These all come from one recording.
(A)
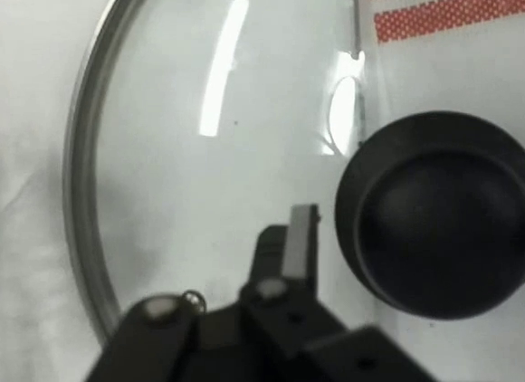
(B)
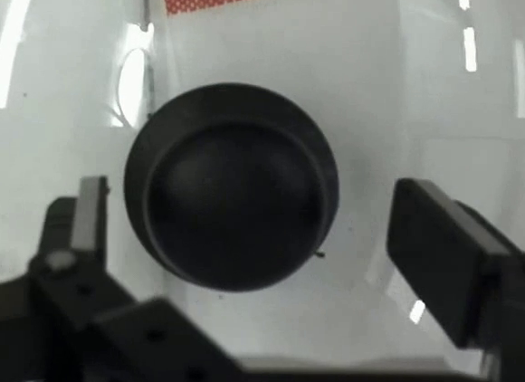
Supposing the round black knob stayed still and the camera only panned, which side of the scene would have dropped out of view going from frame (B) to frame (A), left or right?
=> right
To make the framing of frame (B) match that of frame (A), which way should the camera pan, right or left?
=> left
